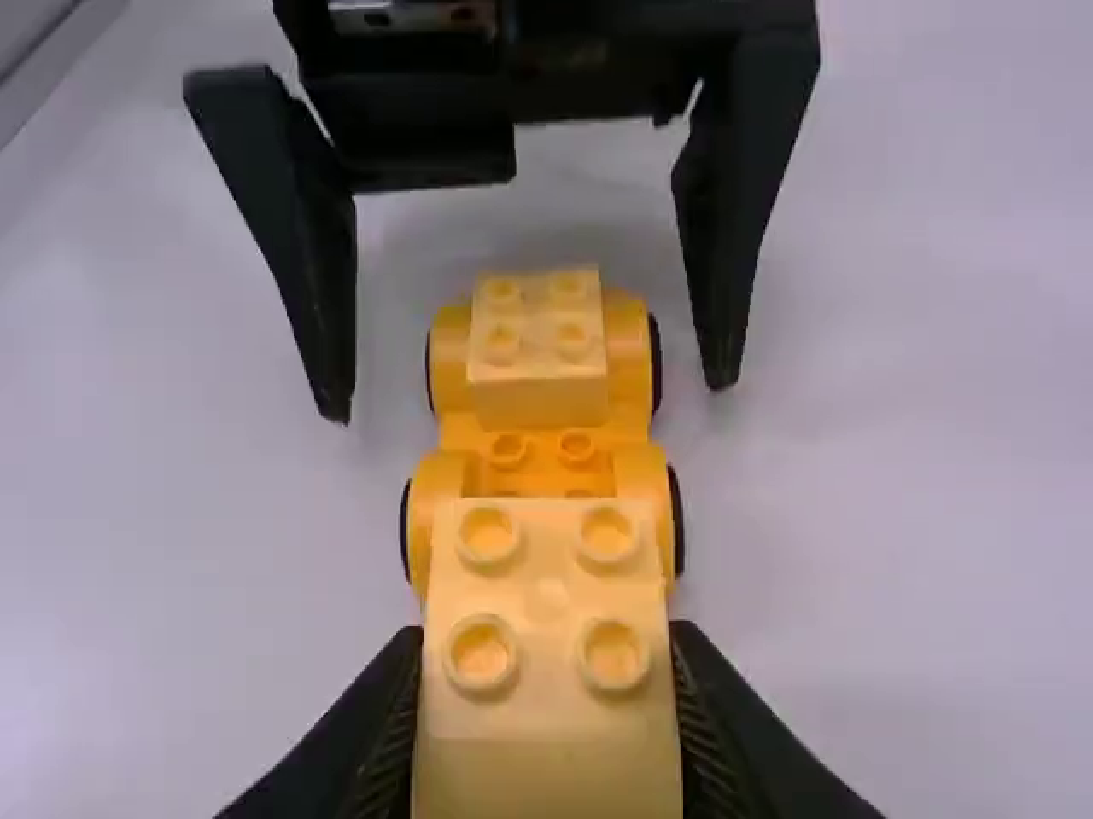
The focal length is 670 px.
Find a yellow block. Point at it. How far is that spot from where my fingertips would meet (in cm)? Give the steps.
Where the fingertips would meet: at (553, 662), depth: about 9.5 cm
Yellow block: at (549, 698), depth: about 8.1 cm
Forward = object depth - fingertip depth = 8.1 - 9.5 = -1.4 cm
Right of the fingertips: about -0.1 cm
Down from the fingertips: about -0.1 cm
Straight-line distance = sqrt(forward^2 + right^2 + down^2) = sqrt((-1.4)^2 + (-0.1)^2 + (-0.1)^2) = 1.4 cm
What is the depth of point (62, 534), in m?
0.179
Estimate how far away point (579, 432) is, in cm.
15.7
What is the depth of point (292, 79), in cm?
31.5
